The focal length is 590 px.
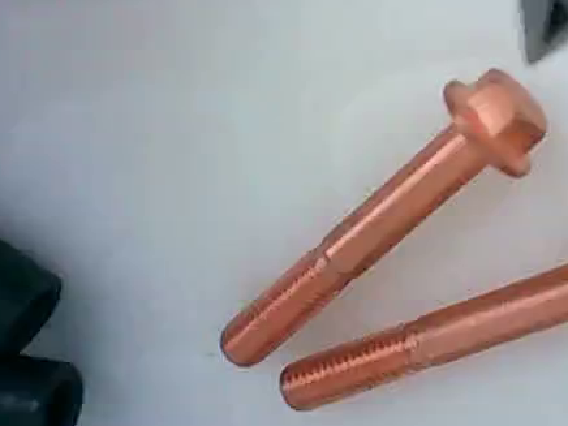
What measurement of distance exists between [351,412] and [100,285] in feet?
0.324

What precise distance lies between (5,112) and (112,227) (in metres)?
0.053

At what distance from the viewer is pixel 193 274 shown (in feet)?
0.699

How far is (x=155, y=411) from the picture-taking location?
0.213 metres

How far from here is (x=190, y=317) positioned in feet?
0.700

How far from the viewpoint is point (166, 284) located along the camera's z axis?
0.212m

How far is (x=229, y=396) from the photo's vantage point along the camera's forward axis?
0.215 m

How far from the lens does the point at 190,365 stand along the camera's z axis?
214 millimetres

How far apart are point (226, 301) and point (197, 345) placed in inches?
0.71

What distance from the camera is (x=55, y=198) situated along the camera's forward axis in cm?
20.9

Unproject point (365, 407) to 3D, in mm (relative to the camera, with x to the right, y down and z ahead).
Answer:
(29, 69, 217)

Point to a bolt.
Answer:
[387, 220]

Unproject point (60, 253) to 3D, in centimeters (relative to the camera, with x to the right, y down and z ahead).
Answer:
(-7.7, 1.4, 20.9)

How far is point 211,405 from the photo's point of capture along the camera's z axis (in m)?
0.214

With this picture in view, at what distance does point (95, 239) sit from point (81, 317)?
27mm
